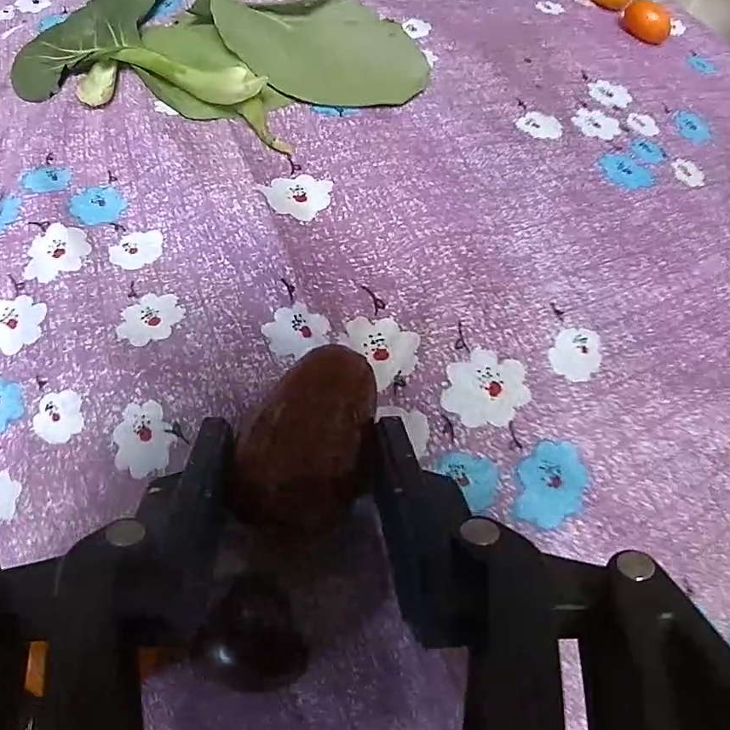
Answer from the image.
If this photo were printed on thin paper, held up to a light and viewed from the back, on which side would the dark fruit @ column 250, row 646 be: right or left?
right
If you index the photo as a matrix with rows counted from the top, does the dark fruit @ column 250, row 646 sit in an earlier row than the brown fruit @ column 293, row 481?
no
